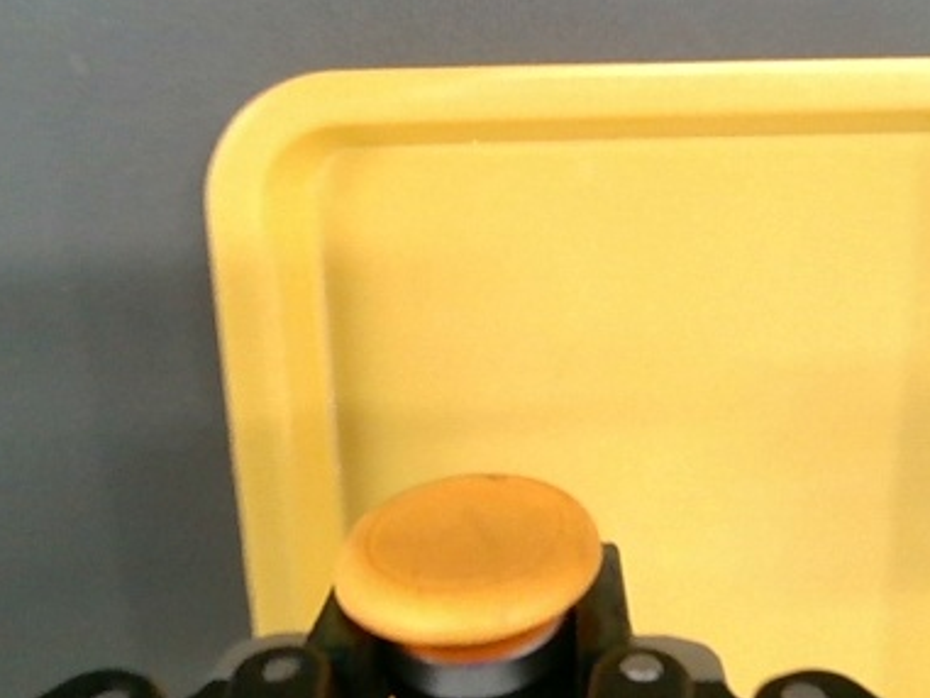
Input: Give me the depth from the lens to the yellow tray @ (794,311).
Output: 30.5 cm
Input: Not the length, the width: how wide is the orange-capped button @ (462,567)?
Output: 3.7 cm
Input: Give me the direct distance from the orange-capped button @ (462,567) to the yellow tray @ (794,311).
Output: 20.0 cm
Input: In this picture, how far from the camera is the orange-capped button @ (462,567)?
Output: 13.2 cm
